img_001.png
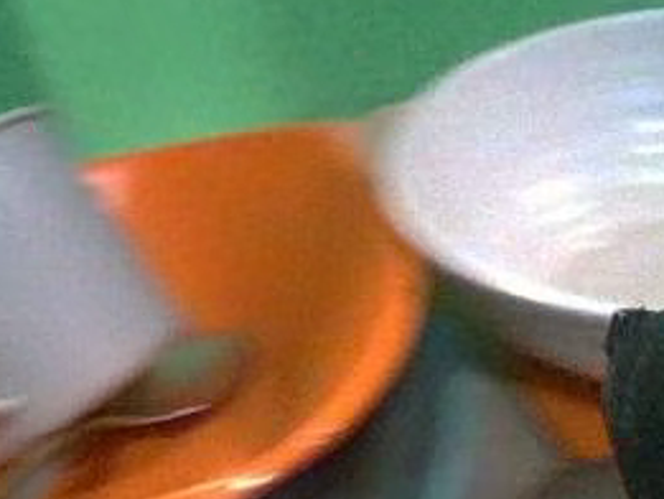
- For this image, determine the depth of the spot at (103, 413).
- 28.2 centimeters
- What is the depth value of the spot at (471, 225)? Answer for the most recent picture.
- 30.0 centimeters
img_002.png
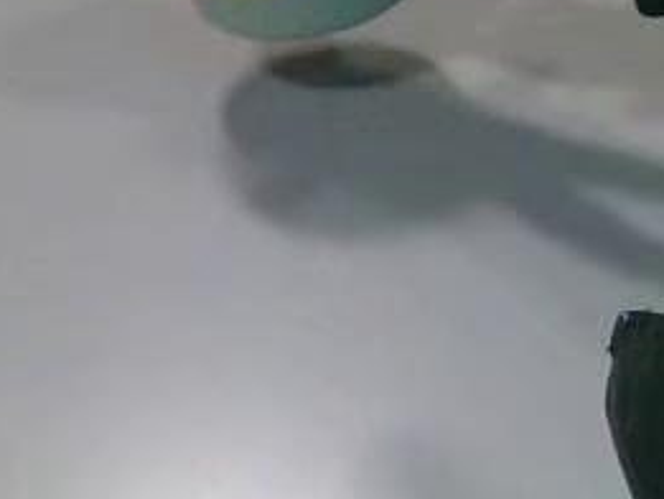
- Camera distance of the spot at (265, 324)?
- 26.9 centimeters
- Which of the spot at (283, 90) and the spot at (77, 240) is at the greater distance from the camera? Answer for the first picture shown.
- The spot at (283, 90)
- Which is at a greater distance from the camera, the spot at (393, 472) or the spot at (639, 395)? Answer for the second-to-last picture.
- The spot at (393, 472)
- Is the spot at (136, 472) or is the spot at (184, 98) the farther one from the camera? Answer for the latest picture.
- The spot at (184, 98)
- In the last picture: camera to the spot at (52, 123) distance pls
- 34.6 centimeters
